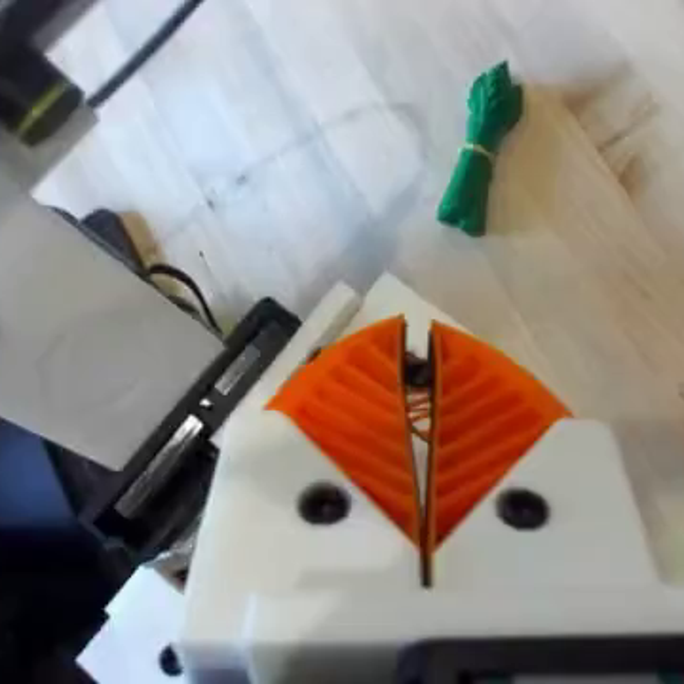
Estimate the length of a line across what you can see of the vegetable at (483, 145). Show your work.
True size ≈ 10.3 cm
Edges: (461, 229), (505, 62)
Size in pixels = sqrt((505 - 461)^2 + (229 - 62)^2) = 173 px
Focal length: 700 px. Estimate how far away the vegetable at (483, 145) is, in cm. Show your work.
Distance = focal length * true size / size in pixels = 700 * 10.3 / 173 = 41.7 cm
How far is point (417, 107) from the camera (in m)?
0.44
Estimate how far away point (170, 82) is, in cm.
48.1
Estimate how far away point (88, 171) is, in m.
0.49
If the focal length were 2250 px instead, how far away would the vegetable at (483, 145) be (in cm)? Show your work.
Distance = focal length * true size / size in pixels = 2250 * 10.3 / 173 = 134.0 cm
